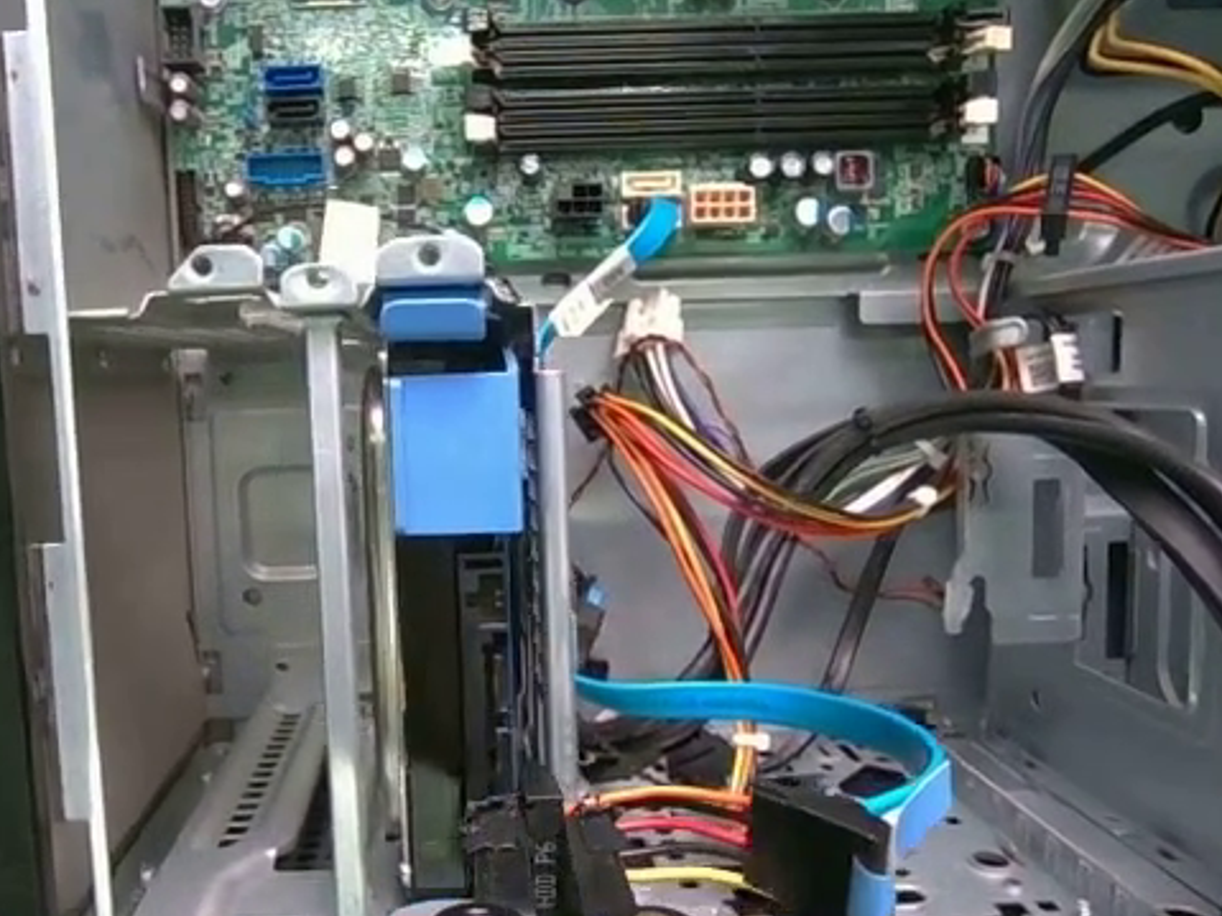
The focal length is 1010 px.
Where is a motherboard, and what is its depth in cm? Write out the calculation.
Pixel: (503, 44)
Opposite edges: (164, 59), (991, 59)
Apparent span = 991 - 164 = 827 px
Physical span ≈ 24.3 cm
Distance from the camera = focal length · physical span / apparent span = 1010 · 24.3 / 827 = 29.7 cm
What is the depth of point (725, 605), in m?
0.265
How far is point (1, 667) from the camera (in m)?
0.155
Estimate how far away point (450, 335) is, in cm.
16.5
